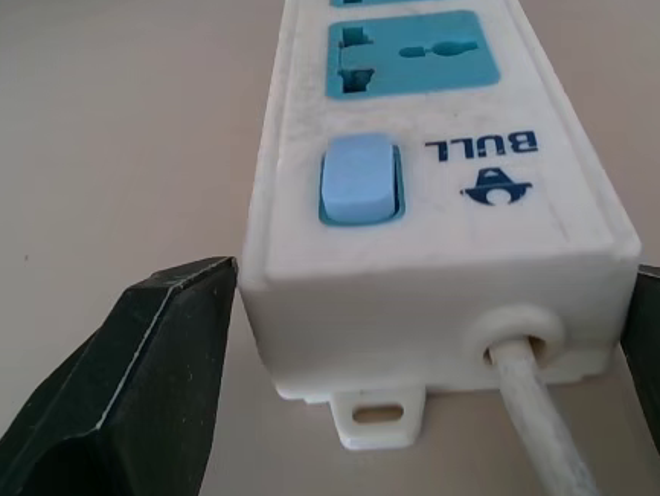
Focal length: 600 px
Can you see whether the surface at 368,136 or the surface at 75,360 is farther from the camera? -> The surface at 368,136
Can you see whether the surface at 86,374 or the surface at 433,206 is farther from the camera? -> The surface at 433,206
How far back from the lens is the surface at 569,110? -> 102 mm
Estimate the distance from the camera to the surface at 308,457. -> 108 mm
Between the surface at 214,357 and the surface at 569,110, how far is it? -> 72 mm
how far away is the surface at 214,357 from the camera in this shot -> 90 mm
